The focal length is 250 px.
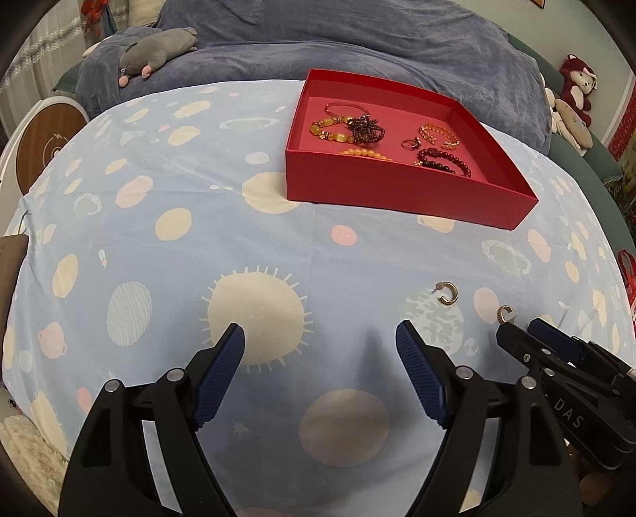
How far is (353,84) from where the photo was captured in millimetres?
296

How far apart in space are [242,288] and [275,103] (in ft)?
0.933

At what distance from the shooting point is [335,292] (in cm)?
15.6

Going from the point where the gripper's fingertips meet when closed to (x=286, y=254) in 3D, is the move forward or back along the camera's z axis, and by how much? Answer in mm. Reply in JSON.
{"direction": "forward", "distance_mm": 37}

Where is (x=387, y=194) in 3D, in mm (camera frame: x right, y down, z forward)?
(54, -50, 181)

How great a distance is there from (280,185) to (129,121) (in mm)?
360

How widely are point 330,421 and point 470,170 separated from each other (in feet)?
0.960

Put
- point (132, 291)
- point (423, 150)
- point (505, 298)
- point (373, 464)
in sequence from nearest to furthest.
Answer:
1. point (373, 464)
2. point (132, 291)
3. point (505, 298)
4. point (423, 150)

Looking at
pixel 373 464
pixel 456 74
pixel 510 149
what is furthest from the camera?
pixel 456 74

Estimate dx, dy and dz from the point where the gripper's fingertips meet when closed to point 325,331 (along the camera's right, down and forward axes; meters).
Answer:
(0.005, 0.009, 0.011)

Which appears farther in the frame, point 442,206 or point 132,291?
point 442,206

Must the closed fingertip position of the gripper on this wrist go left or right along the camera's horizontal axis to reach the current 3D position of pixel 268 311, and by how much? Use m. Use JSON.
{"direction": "left", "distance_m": 0.031}

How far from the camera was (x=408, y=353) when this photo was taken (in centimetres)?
10.2

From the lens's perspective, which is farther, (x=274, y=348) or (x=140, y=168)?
(x=140, y=168)

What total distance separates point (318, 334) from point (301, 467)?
8.2 centimetres

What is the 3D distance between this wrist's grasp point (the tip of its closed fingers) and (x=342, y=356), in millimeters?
27

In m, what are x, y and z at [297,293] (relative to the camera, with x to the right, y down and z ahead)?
(-0.013, 0.022, 0.153)

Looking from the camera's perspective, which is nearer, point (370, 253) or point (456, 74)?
point (370, 253)

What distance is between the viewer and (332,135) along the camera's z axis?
0.242m

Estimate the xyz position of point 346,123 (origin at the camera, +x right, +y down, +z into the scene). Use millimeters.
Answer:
(34, -163, 263)

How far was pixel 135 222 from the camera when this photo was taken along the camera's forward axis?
0.171 m

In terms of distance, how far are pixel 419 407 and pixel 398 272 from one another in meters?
0.094

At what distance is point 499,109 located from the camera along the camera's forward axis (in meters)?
0.669

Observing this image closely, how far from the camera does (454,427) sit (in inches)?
1.86

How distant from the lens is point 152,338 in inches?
4.95

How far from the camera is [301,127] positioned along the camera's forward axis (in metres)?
0.239

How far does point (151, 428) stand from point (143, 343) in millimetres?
57
